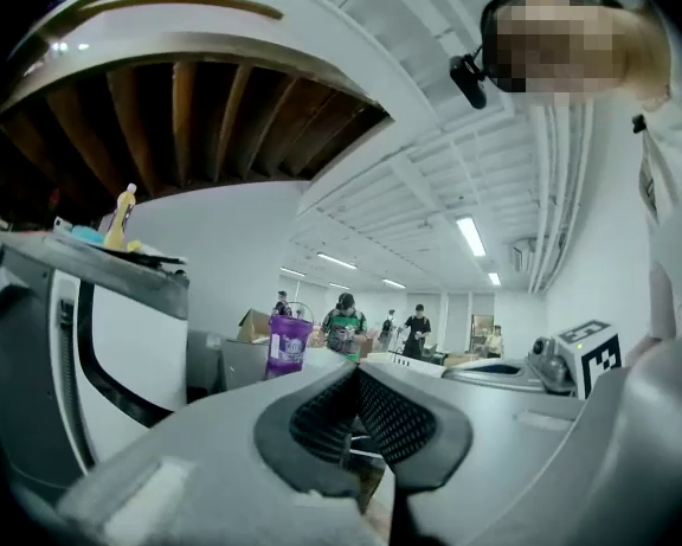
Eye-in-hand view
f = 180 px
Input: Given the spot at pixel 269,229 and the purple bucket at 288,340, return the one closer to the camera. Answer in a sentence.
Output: When the spot at pixel 269,229 and the purple bucket at 288,340 are compared by distance to the camera, the closer is the purple bucket at 288,340.
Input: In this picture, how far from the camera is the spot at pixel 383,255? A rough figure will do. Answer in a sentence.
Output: The distance between the lens and the spot at pixel 383,255 is 408 centimetres.
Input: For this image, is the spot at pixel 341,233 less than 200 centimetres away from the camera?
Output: no
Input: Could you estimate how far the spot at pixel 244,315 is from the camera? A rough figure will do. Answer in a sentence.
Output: The range from the camera to the spot at pixel 244,315 is 161 centimetres.
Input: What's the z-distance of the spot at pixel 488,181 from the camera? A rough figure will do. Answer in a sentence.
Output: From the lens, the spot at pixel 488,181 is about 143 centimetres away.
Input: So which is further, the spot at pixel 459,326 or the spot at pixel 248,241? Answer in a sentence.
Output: From the camera's viewpoint, the farther of the spot at pixel 459,326 and the spot at pixel 248,241 is the spot at pixel 459,326.
